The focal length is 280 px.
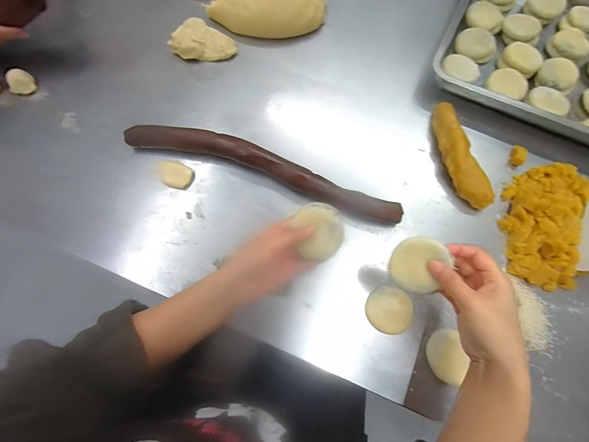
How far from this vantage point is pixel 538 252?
40.5 centimetres

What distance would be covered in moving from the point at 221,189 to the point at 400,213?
0.279 m

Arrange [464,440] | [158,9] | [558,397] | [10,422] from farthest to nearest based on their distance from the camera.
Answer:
1. [158,9]
2. [558,397]
3. [464,440]
4. [10,422]

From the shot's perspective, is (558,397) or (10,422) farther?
(558,397)

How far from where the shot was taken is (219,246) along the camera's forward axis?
437 millimetres

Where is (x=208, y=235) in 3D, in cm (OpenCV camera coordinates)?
(-13.4, 2.2, 43.8)

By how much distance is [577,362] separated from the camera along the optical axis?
378 mm

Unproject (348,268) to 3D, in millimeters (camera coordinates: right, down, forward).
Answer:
(84, 74, 438)

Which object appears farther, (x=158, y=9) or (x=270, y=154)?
(x=158, y=9)

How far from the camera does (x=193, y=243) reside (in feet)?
1.412

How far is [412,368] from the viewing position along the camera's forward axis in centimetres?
37.8

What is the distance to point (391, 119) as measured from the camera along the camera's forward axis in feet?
1.650

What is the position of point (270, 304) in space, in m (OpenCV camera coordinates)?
(-0.036, 0.123, 0.415)

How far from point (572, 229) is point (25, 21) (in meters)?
0.934

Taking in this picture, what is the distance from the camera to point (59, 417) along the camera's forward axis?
0.733 ft

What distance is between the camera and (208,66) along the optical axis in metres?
0.528

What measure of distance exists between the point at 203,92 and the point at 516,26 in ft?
1.932

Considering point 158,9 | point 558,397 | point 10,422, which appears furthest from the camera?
point 158,9

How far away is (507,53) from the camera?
0.503 m

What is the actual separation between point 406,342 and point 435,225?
182 mm

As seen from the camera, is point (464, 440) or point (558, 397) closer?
point (464, 440)

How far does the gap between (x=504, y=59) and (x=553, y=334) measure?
1.517 feet

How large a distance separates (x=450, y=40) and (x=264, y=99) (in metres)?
0.335
